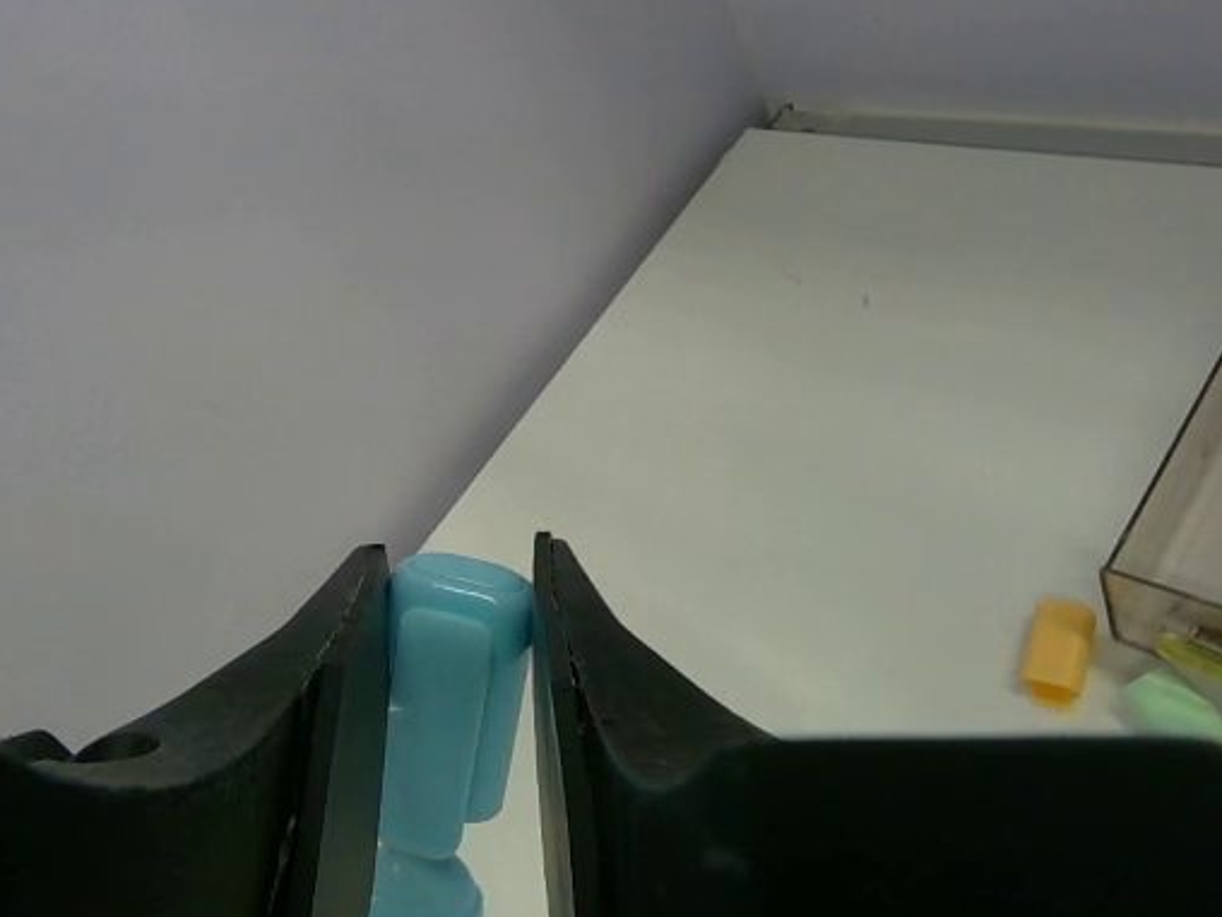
* **the yellow cap camera range (centimetres):** 40
* **real length of the yellow cap (centimetres):** 5
